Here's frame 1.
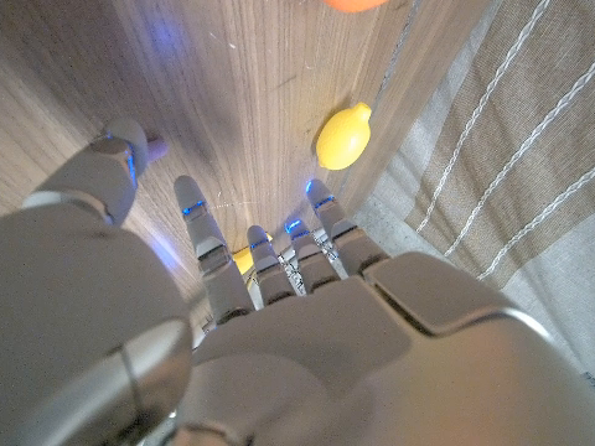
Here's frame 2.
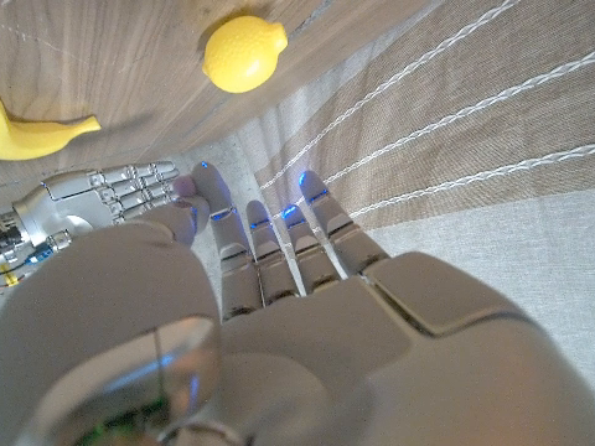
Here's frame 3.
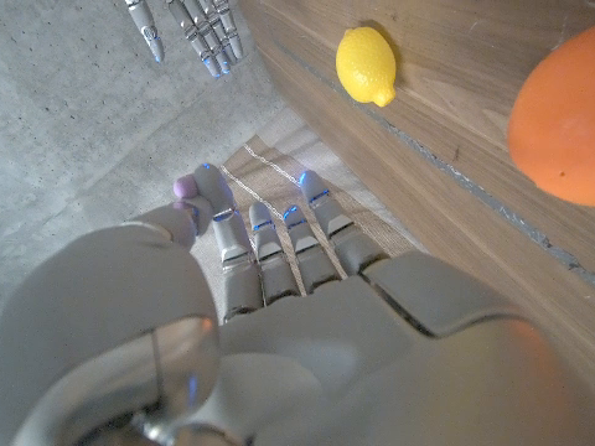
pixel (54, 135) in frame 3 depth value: 66.8 cm
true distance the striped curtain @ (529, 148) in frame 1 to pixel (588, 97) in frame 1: 10.5 cm
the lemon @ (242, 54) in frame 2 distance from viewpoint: 23.9 cm
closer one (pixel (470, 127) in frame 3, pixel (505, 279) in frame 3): Pixel (470, 127) in frame 3
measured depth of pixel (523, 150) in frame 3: 14.4 cm
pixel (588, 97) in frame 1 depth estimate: 45.5 cm
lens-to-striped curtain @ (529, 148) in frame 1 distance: 55.0 cm
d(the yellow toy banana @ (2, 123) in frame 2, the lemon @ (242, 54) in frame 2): 20.1 cm
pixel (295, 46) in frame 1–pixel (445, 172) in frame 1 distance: 61.1 cm
